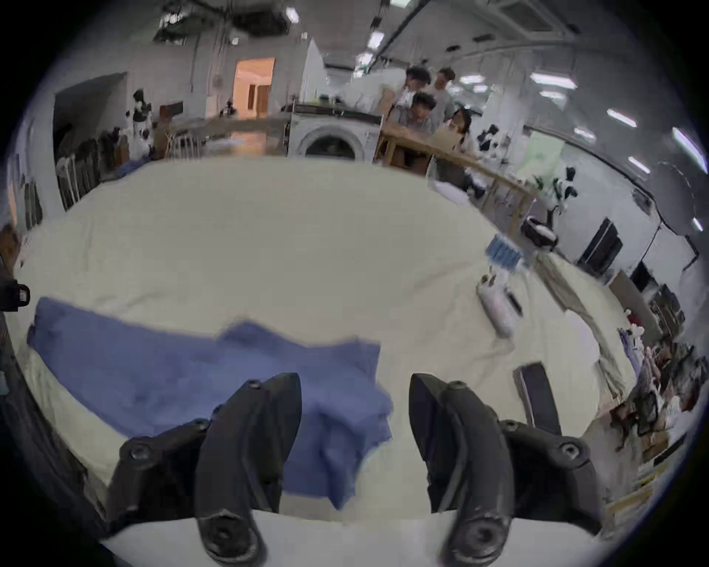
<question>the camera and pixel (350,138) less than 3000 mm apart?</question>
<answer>Yep.</answer>
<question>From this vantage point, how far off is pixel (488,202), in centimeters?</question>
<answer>216.0</answer>
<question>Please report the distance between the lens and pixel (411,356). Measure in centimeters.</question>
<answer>24.0</answer>
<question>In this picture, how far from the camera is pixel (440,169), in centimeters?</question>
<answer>203.2</answer>
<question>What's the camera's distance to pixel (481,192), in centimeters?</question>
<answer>335.6</answer>
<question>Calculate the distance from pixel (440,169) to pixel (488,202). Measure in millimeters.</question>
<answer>761</answer>
